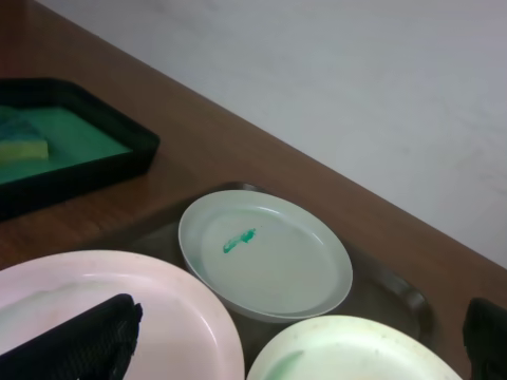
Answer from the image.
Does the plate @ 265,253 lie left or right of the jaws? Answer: left
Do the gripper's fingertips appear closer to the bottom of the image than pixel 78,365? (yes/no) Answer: no
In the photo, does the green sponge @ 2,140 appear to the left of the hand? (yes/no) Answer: yes
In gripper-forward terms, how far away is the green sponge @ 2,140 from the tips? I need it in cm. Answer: around 24.9 centimeters
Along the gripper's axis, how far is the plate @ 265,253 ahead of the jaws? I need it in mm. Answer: around 245 millimeters
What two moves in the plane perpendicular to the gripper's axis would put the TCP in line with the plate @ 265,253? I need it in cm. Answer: left by 3.9 centimeters / down by 15.3 centimeters
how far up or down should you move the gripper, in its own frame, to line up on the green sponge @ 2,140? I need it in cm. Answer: down by 2.4 centimeters
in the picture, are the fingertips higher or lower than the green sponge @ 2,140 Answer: lower
